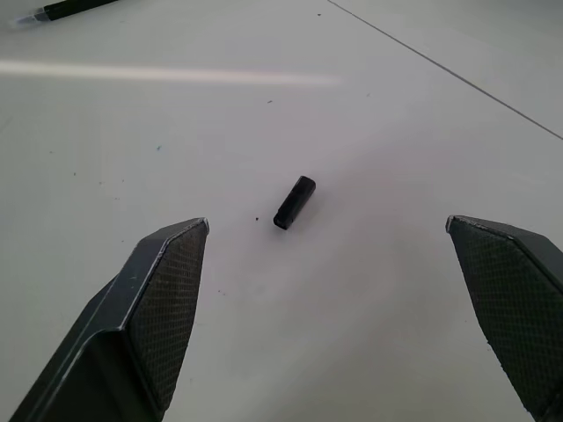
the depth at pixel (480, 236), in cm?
8.6 cm.
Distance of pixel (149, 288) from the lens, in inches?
2.5 in.
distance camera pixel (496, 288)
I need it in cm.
7.9 cm.
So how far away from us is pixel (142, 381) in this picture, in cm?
6.2 cm.
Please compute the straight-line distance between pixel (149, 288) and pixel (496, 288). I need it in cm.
7.5 cm.
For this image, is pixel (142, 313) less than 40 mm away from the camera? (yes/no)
No.
